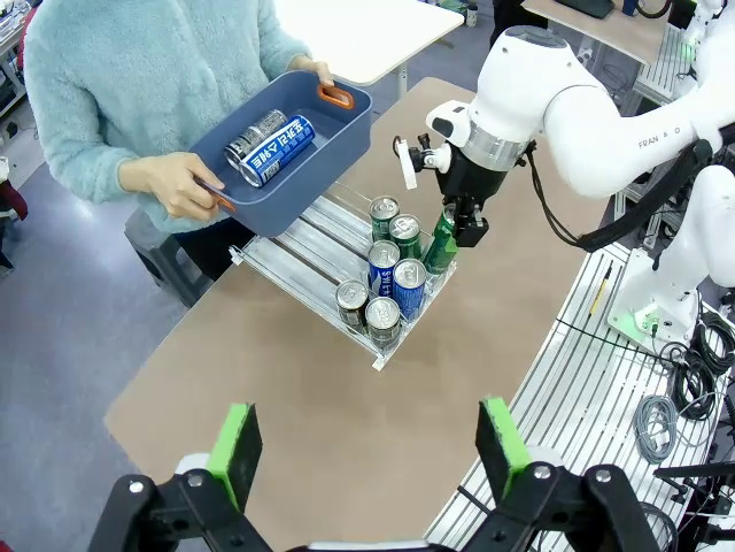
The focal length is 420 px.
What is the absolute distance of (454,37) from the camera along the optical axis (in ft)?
8.856

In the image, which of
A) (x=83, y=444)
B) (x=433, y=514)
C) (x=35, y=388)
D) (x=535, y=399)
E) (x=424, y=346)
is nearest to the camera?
(x=433, y=514)

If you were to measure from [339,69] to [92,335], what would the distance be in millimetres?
1669

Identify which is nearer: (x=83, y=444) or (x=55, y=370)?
(x=83, y=444)

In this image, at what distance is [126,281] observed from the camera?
1.847m

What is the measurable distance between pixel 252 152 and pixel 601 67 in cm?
287.7

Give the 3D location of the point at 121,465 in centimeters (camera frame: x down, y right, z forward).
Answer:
(79.3, -105.4, 141.6)

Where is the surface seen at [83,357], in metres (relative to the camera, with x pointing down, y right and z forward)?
(0.380, -1.391, 1.657)

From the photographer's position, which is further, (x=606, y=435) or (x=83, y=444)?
(x=83, y=444)

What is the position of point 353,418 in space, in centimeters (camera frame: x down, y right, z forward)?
(23.3, -2.5, 66.8)

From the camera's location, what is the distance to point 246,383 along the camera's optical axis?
70.2 centimetres

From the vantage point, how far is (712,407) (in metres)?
0.711

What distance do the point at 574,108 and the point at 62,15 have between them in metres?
0.689

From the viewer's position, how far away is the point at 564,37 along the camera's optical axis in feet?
8.804

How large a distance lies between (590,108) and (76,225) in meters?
2.620

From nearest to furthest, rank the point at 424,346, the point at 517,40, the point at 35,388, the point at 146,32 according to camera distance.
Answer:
the point at 517,40
the point at 146,32
the point at 424,346
the point at 35,388

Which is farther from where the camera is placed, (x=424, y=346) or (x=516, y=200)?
(x=516, y=200)

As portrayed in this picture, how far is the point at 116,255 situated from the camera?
1.927 metres

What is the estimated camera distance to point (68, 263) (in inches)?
75.65

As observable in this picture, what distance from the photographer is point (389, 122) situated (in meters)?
0.987

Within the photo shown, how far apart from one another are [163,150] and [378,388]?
0.557 m

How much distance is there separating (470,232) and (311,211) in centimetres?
41.1

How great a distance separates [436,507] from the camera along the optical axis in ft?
1.941
